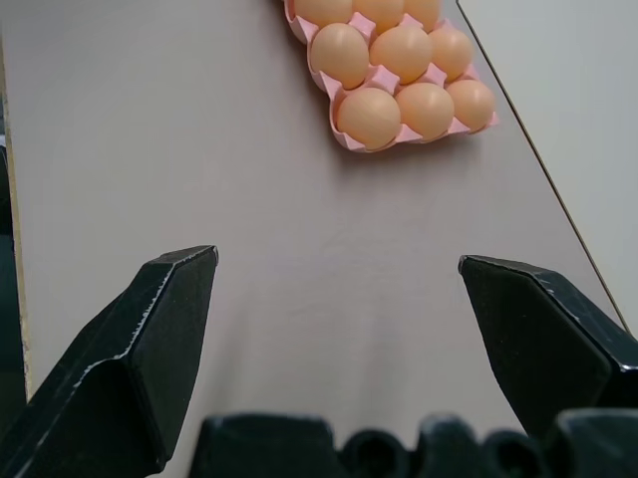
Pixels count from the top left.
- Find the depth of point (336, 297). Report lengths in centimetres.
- 21.7 centimetres
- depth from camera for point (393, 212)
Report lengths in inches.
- 10.0 inches
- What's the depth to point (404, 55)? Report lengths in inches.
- 10.4 inches
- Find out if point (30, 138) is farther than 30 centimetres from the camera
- Nope
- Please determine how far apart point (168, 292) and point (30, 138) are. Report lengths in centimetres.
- 19.5 centimetres
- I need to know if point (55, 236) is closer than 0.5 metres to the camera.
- Yep
